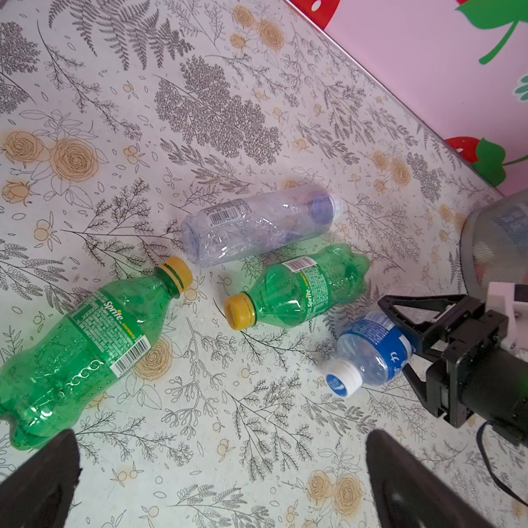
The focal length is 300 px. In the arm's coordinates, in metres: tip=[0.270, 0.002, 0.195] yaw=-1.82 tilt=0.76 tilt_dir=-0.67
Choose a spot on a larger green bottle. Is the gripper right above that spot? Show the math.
Larger green bottle: pixel (84, 352)
Going straight down, the gripper lands at: (144, 384)
Error right in the image ≈ -0.048 m
Error up in the image ≈ 0.028 m
Image right, in the arm's axes = (cos(yaw), sin(yaw)) = (cos(-1.82), sin(-1.82)) = (-0.247, -0.969)
Image up, in the arm's axes = (-sin(yaw), cos(yaw)) = (0.969, -0.247)
Move = error right * image right + error up * image up = -0.048 * (-0.247, -0.969) + 0.028 * (0.969, -0.247) = (0.039, 0.040) m
Goal = tip + move = (0.270, 0.002) + (0.039, 0.040) = (0.309, 0.042) m
Distance to move = sqrt(0.039^2 + 0.040^2) = 0.056 m
Lined up (within 0.02 m)? 0.056 >= 0.02, so no
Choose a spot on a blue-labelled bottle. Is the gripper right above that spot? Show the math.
Blue-labelled bottle: pixel (370, 349)
Going straight down, the gripper lands at: (144, 384)
Error right in the image ≈ 0.209 m
Error up in the image ≈ 0.026 m
Image right, in the arm's axes = (cos(yaw), sin(yaw)) = (cos(-1.82), sin(-1.82)) = (-0.247, -0.969)
Image up, in the arm's axes = (-sin(yaw), cos(yaw)) = (0.969, -0.247)
Move = error right * image right + error up * image up = 0.209 * (-0.247, -0.969) + 0.026 * (0.969, -0.247) = (-0.026, -0.209) m
Goal = tip + move = (0.270, 0.002) + (-0.026, -0.209) = (0.244, -0.207) m
Distance to move = sqrt((-0.026)^2 + (-0.209)^2) = 0.211 m
Lined up (within 0.02 m)? 0.211 >= 0.02, so no
